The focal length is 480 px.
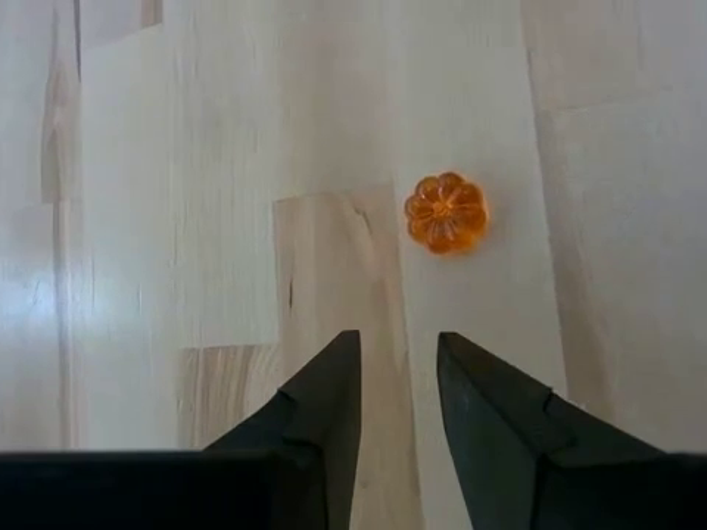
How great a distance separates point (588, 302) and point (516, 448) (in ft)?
0.250

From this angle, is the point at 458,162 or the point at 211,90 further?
the point at 211,90

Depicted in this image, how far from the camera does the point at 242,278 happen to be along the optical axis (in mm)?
165

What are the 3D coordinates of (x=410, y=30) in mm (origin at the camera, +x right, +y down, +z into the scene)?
(18, -75, 152)

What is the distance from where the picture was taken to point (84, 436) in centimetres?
18.3

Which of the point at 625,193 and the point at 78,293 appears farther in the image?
the point at 78,293

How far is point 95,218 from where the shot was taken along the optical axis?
0.625 feet

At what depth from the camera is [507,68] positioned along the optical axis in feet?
0.462

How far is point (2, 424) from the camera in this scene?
0.650 ft

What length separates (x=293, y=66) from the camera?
166 millimetres

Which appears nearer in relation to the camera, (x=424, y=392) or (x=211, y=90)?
(x=424, y=392)

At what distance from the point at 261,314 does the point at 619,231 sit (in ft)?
0.365

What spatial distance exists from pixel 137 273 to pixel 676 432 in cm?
17.9

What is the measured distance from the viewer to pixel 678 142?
4.88 inches

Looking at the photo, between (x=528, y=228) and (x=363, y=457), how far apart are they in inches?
3.31

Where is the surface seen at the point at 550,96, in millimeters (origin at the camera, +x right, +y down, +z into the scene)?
(56, -48, 136)

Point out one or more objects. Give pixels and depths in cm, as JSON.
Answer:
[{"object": "orange pumpkin trinket", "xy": [445, 214], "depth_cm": 13.6}]

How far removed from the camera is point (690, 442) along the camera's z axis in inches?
4.63
